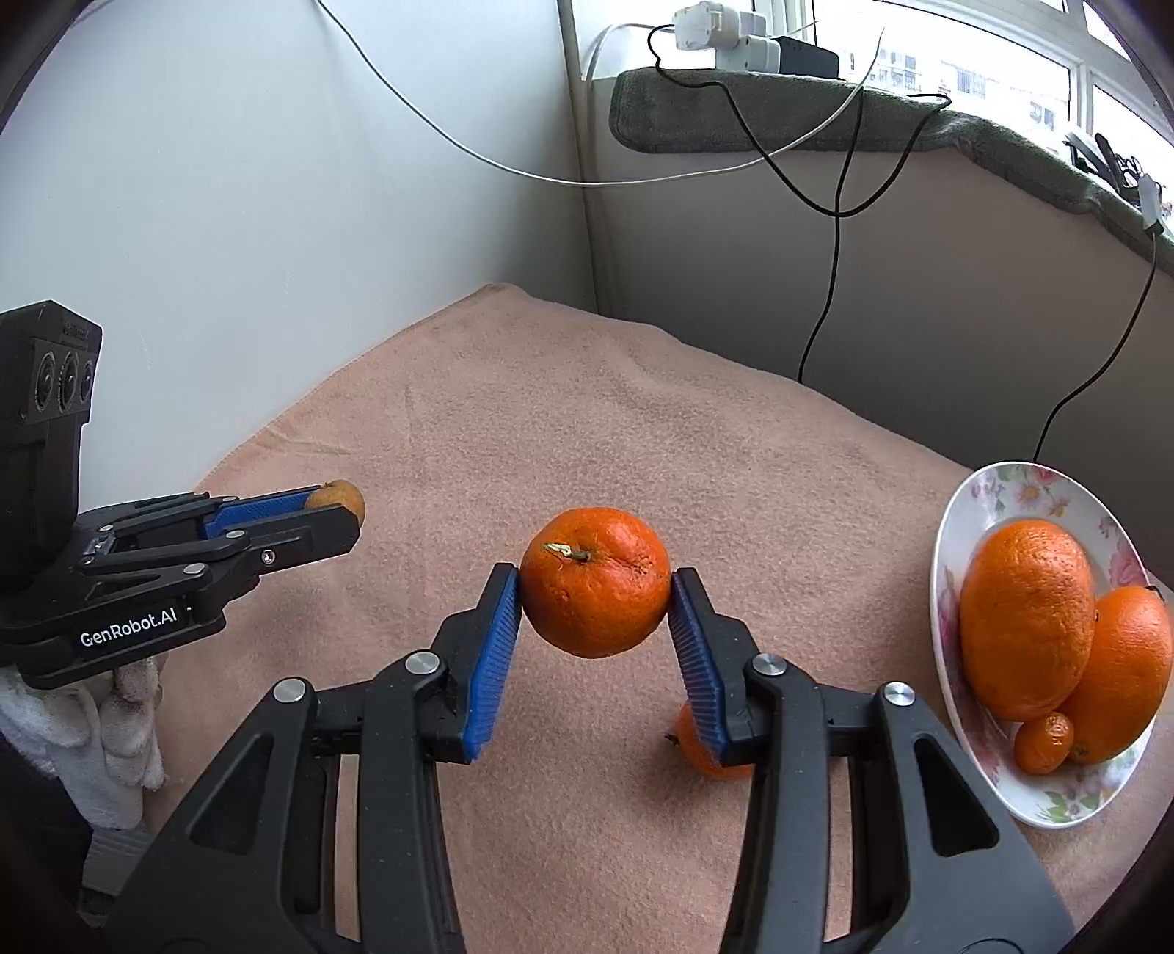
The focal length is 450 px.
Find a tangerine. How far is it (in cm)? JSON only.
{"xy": [596, 582], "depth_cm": 10.4}
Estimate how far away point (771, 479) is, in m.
0.21
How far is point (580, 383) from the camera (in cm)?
27.4
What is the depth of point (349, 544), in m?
0.15
